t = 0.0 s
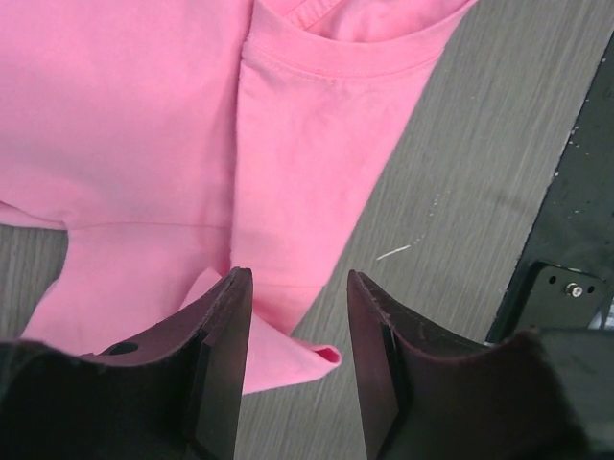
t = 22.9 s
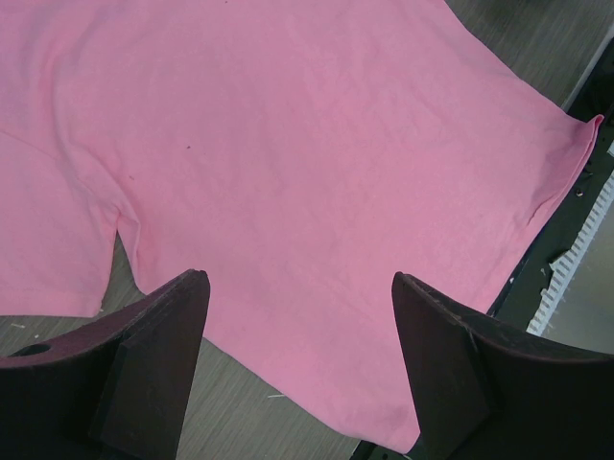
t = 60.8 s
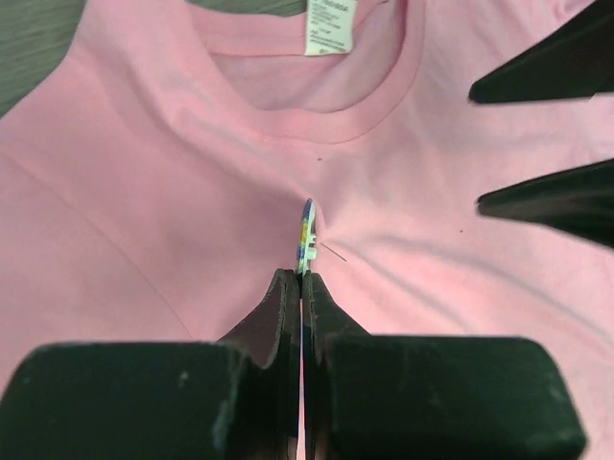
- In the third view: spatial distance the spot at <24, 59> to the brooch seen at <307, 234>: 15 centimeters.
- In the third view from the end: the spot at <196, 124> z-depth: 20 centimeters.
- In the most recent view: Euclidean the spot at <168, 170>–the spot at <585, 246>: 35 centimeters.
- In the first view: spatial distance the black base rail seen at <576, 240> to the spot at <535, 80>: 12 centimeters.
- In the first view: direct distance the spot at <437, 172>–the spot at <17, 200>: 23 centimeters.
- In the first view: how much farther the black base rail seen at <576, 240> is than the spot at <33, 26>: 11 centimeters.
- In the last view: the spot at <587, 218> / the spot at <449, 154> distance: 12 centimeters.
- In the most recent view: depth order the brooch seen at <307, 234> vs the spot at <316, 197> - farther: The spot at <316, 197>.
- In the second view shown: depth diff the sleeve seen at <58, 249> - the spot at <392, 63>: -9 centimeters.
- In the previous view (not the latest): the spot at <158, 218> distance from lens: 36 centimeters.
